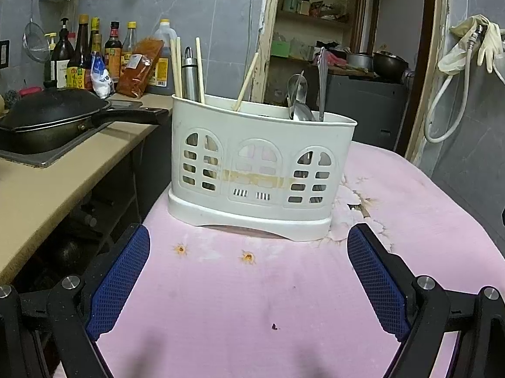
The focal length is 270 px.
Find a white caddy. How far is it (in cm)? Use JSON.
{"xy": [257, 174], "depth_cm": 24.6}
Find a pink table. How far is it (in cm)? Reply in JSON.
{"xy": [288, 315], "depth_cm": 17.7}
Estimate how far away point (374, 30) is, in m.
1.743
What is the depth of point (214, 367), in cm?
13.0
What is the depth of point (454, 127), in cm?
81.6
